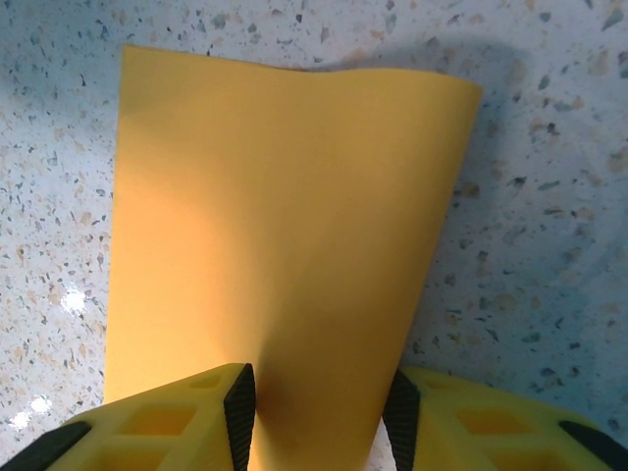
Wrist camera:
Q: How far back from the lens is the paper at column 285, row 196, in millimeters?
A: 89
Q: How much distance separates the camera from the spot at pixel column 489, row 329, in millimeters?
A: 82
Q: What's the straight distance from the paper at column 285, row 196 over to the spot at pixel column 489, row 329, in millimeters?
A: 53
